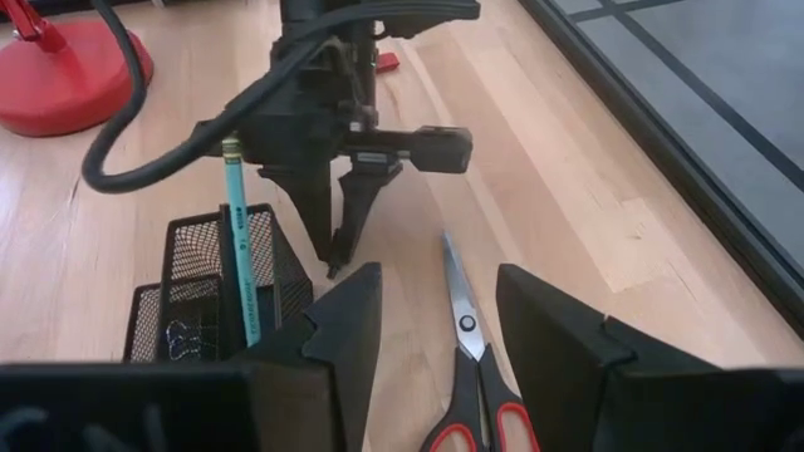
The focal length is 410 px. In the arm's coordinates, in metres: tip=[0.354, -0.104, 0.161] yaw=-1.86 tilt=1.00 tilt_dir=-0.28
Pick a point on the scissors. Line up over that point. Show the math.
Scissors: pixel (465, 339)
Going straight down, the gripper lands at: (422, 423)
Error right in the image ≈ 0.030 m
Error up in the image ≈ 0.050 m
Image right, in the arm's axes = (cos(yaw), sin(yaw)) = (cos(-1.86), sin(-1.86)) = (-0.285, -0.958)
Image up, in the arm's axes = (-sin(yaw), cos(yaw)) = (0.958, -0.285)
Move = error right * image right + error up * image up = 0.030 * (-0.285, -0.958) + 0.050 * (0.958, -0.285) = (0.039, -0.043) m
New position = tip + move = (0.354, -0.104) + (0.039, -0.043) = (0.393, -0.147) m
Distance to move = sqrt(0.039^2 + (-0.043)^2) = 0.058 m
Lined up before moving (within 0.02 m)? 0.058 >= 0.02, so no
